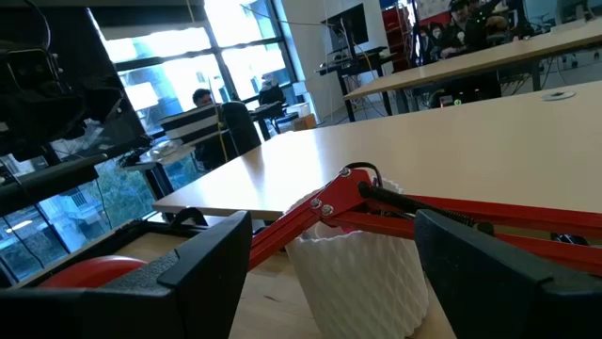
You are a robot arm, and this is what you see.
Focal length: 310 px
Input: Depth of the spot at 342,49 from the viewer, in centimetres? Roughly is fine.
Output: I'd estimate 337 cm.
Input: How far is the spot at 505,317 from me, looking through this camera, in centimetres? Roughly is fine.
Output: Its depth is about 6 cm.
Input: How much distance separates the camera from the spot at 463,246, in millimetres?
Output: Roughly 77 mm from the viewpoint.
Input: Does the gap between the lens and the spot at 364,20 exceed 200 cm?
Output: yes
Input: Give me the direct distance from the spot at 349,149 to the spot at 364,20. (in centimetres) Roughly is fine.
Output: Close to 269 cm.
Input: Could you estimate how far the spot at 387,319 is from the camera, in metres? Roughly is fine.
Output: Somewhere near 0.24 m.
